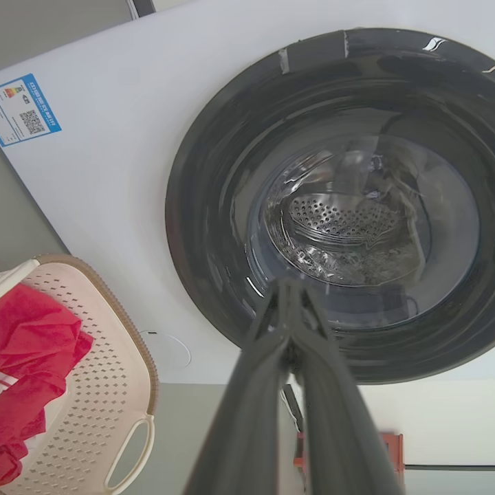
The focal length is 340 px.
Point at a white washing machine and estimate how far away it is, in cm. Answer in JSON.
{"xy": [412, 152], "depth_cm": 36.4}
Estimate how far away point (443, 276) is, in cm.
45.4
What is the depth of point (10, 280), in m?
0.318
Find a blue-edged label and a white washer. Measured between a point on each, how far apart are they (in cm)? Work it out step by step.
Blue-edged label: at (12, 105), depth ~ 38.8 cm
White washer: at (91, 108), depth ~ 37.5 cm
Offset in the image plane ~ 10.7 cm
Depth offset = 38.8 - 37.5 = 1.3 cm
Distance = sqrt(offset in the image plane**2 + depth offset**2) = sqrt(10.7**2 + 1.3**2) = 10.8 cm
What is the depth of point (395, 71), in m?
0.292
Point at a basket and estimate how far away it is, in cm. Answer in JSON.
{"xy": [106, 404], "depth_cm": 48.7}
